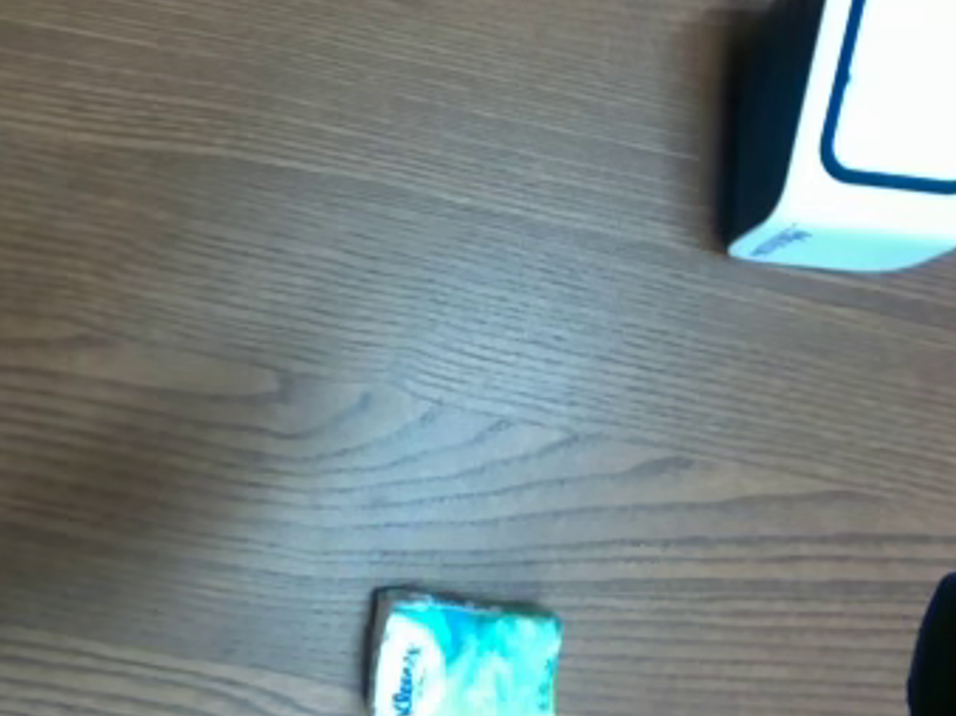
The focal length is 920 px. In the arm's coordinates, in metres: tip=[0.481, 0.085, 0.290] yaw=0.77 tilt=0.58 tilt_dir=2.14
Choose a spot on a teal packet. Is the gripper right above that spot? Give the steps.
Teal packet: at (466, 655)
Going straight down, the gripper lands at: (248, 465)
Gap right in the picture ≈ 0.087 m
Gap up in the picture ≈ -0.073 m
Picture right, in the arm's axes = (cos(yaw), sin(yaw)) = (cos(0.77), sin(0.77)) = (0.718, 0.696)
Picture up, in the arm's axes = (-sin(yaw), cos(yaw)) = (-0.696, 0.718)
Move = gap right × picture right + gap up × picture up = 0.087 × (0.718, 0.696) + (-0.073) × (-0.696, 0.718) = (0.113, 0.008) m
New position = tip + move = (0.481, 0.085) + (0.113, 0.008) = (0.594, 0.093) m
Distance to move = √(0.113² + 0.008²) = 0.113 m
Lined up (within 0.02 m)? 0.113 ≥ 0.02, so no
